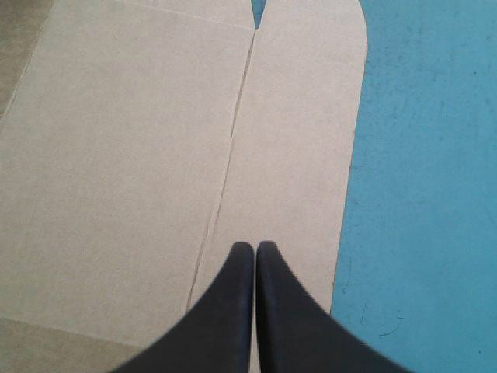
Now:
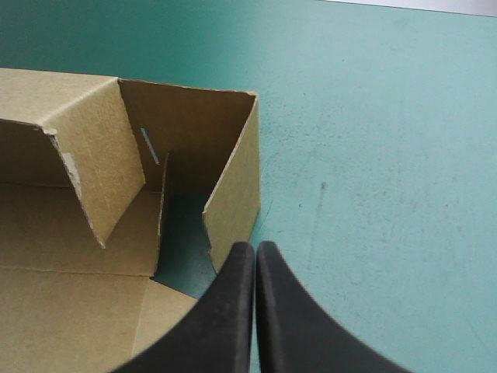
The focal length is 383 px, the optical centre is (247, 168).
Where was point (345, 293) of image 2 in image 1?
[343, 178]
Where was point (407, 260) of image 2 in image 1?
[421, 139]
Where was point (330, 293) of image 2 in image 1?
[326, 178]
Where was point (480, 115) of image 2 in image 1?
out of view
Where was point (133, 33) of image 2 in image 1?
out of view
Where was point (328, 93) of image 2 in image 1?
out of view
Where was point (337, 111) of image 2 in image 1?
out of view
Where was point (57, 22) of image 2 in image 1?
out of view
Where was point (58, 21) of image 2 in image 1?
out of view
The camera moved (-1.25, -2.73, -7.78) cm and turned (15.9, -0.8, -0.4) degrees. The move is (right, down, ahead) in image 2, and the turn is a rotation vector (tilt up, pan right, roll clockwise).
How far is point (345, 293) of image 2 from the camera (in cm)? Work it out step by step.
Same point in image 1: (343, 178)
Lens distortion: small
With the camera's turn undone = (343, 178) rotated by (-15.9, 0.8, 0.4) degrees = (353, 289)
Parallax in x = 353 - 345 = 8 px, too small to triangulate
Depth by eye ≈ 37.2 cm
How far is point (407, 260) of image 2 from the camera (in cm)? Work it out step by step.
Same point in image 1: (421, 139)
Lens distortion: small
With the camera's turn undone = (421, 139) rotated by (-15.9, 0.8, 0.4) degrees = (431, 248)
Parallax in x = 431 - 407 = 24 px
Pixels from centre = 431 - 247 = 184 px
Depth = (focal length * move right - pixels from centre * move ahead) / parallax = (383 * (-1.25) - 184 * (-7.78)) / 24 = (-478.75 - (-1431.52)) / 24 = 952.77 / 24 = 39.7 cm
